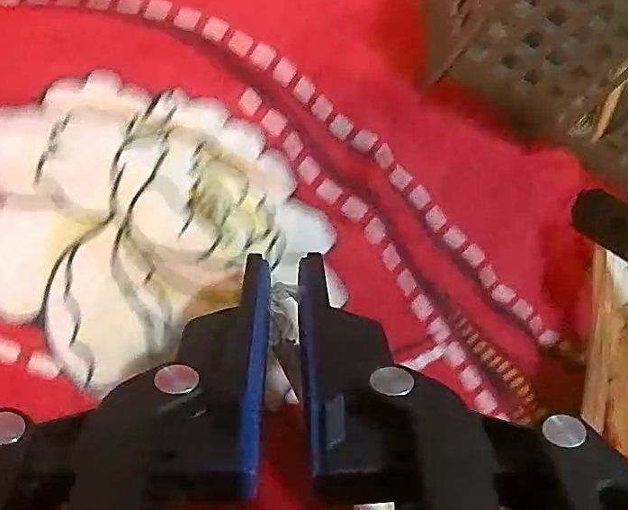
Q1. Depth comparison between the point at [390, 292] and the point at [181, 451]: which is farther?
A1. point at [390, 292]

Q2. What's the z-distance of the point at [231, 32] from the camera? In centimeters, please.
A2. 16.5

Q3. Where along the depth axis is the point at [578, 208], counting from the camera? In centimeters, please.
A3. 19.2

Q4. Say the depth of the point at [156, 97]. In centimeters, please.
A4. 14.1

